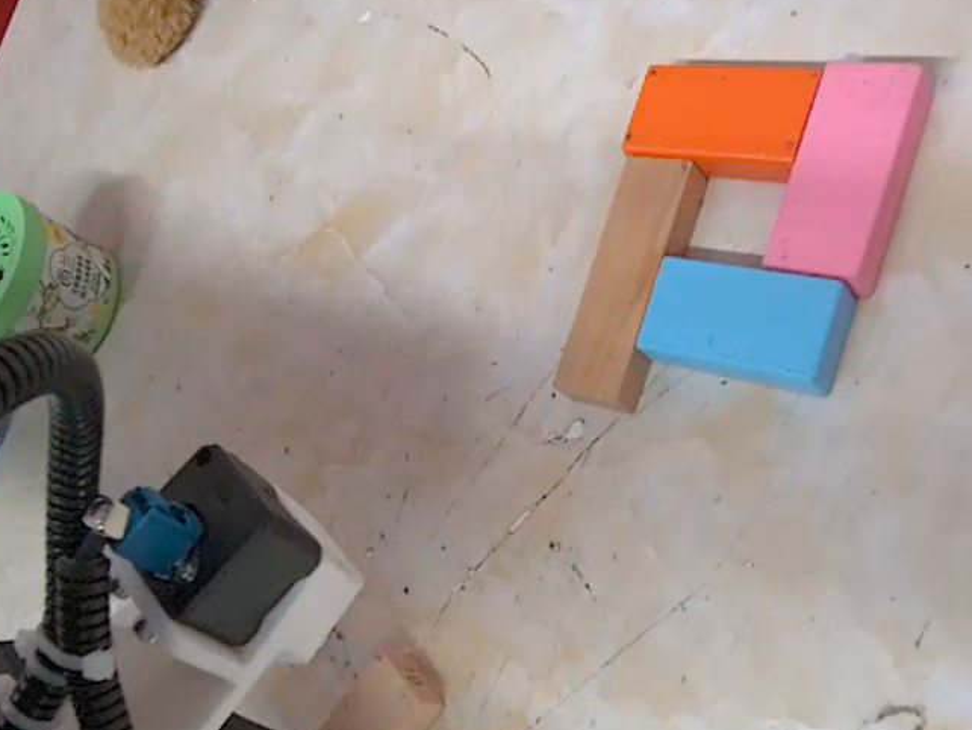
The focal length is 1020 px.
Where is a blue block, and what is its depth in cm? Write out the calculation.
Location: (759, 326)
Opposite edges: (652, 301), (844, 342)
Size in the image = √((844 − 652)² + (342 − 301)²) = 196 px
True size ≈ 5.9 cm
Depth = focal length × true size / size in the image = 1020 × 5.9 / 196 = 30.7 cm
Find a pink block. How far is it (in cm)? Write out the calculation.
Location: (869, 99)
Opposite edges: (818, 276), (885, 64)
Size in the image = √((885 − 818)² + (276 − 64)²) = 222 px
True size ≈ 6.0 cm
Depth = focal length × true size / size in the image = 1020 × 6.0 / 222 = 27.6 cm
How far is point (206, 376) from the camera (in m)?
0.44
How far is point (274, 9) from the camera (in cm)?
48.2
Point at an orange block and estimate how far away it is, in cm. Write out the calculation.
Location: (718, 117)
Opposite edges: (713, 174), (728, 64)
Size in the image = √((728 − 713)² + (174 − 64)²) = 111 px
True size ≈ 3.3 cm
Depth = focal length × true size / size in the image = 1020 × 3.3 / 111 = 30.3 cm
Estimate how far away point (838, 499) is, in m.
0.28
